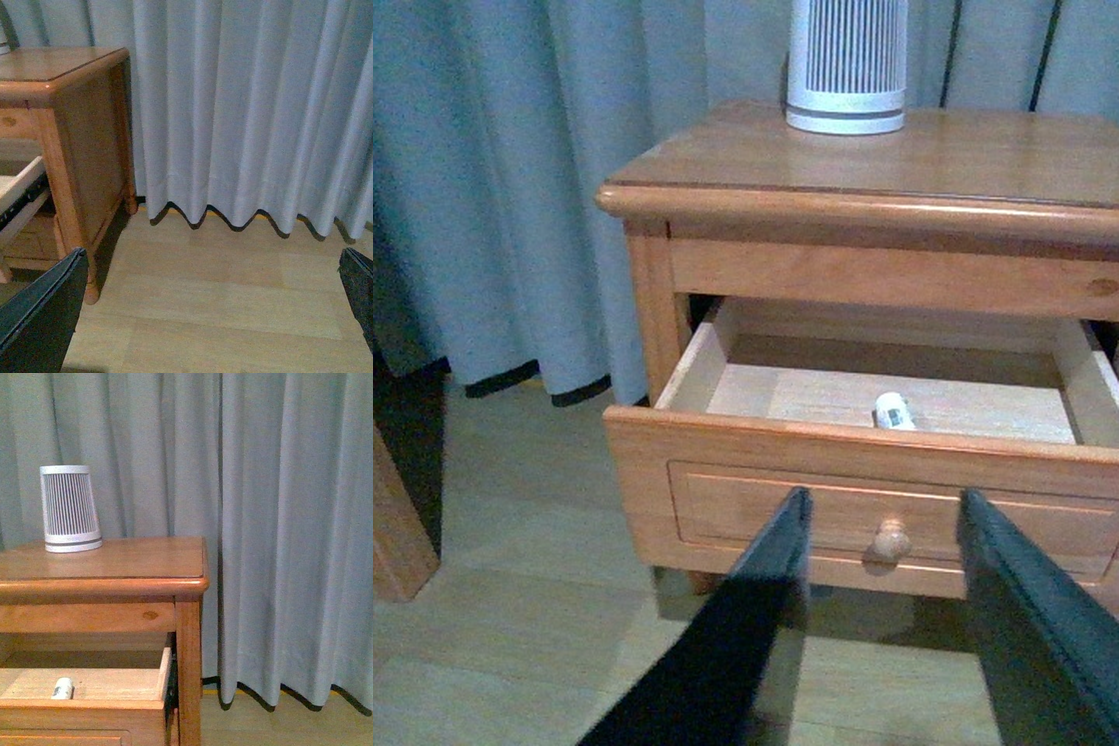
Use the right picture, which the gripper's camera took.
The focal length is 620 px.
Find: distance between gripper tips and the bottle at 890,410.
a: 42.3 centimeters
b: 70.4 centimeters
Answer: a: 42.3 centimeters
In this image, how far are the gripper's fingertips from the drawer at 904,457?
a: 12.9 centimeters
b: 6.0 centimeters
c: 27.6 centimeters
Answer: c: 27.6 centimeters
